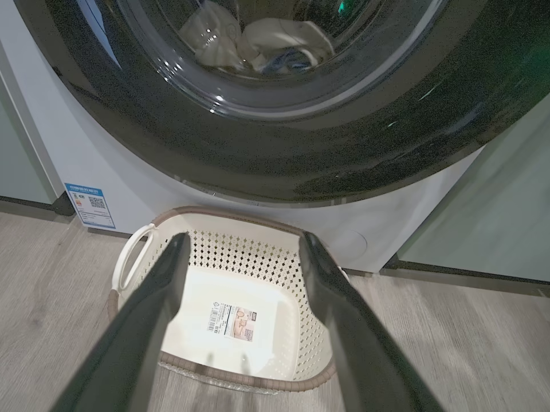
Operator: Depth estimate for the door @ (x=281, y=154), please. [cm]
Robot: 33.3 cm.
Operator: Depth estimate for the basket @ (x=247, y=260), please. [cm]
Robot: 51.5 cm.
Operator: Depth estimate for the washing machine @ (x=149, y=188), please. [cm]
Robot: 43.6 cm.
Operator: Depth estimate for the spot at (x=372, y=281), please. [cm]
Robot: 60.1 cm.
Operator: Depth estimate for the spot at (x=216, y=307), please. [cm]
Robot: 49.1 cm.
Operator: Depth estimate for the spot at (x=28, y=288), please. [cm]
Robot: 46.6 cm.
